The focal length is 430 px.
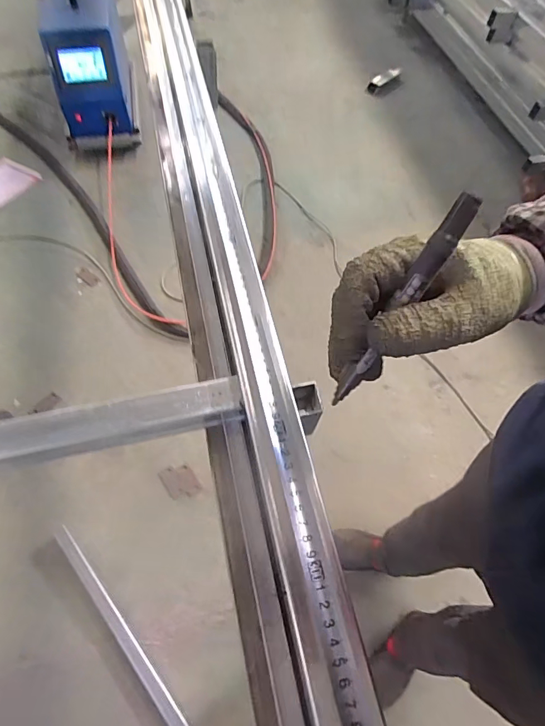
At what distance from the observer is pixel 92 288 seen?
147.7 cm

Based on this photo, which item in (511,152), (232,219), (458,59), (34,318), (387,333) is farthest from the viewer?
(458,59)

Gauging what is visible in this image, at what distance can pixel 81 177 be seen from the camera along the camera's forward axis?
1.664m

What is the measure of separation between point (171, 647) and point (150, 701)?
4.18 inches

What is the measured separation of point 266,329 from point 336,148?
5.895 feet

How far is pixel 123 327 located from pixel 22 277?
390 millimetres

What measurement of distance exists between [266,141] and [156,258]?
78.8cm

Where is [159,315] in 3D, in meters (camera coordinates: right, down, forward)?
(-0.367, -0.155, 1.382)

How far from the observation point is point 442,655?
862 mm

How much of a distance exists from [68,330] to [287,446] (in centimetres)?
127.2

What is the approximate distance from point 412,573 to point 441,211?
1331mm

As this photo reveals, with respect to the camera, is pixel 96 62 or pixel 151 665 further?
pixel 96 62

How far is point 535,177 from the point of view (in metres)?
1.688

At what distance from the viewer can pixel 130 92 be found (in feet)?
5.315

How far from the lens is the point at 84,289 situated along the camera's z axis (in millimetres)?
1468

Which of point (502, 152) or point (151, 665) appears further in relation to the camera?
point (502, 152)

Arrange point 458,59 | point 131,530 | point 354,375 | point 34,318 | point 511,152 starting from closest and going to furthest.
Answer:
point 354,375
point 131,530
point 34,318
point 511,152
point 458,59

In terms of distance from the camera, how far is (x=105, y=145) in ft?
5.616

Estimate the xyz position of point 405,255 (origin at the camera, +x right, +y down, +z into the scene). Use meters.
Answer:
(0.078, -0.063, 0.249)

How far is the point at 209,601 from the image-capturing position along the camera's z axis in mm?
1037

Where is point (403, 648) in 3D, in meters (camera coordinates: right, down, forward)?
(0.282, 0.614, 0.912)

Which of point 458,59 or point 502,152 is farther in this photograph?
point 458,59

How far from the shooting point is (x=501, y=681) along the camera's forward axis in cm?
58.5
